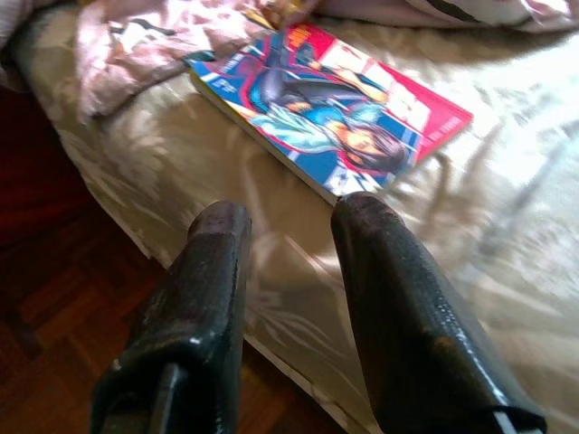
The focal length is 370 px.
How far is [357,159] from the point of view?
0.26 meters

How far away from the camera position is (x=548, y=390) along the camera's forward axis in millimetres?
196

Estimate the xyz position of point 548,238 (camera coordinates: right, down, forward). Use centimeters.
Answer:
(17.1, 1.7, 23.3)

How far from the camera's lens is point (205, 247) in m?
0.07

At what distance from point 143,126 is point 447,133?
0.27 meters

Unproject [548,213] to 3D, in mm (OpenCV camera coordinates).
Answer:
(178, 2, 242)

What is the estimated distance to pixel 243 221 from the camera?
8.6 cm

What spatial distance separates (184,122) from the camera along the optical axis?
0.32 m

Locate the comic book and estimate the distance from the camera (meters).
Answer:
[329,109], 0.294 meters

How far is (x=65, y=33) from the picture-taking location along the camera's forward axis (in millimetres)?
409

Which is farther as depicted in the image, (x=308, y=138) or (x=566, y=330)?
(x=308, y=138)

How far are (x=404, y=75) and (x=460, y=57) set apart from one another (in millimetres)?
75

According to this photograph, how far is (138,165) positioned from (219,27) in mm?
161

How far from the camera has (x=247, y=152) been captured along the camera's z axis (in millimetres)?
287

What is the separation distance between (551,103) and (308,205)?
0.754 ft

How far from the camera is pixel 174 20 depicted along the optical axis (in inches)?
14.84

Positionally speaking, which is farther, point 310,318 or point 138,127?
point 138,127

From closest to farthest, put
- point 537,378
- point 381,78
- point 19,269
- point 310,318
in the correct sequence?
1. point 537,378
2. point 310,318
3. point 381,78
4. point 19,269
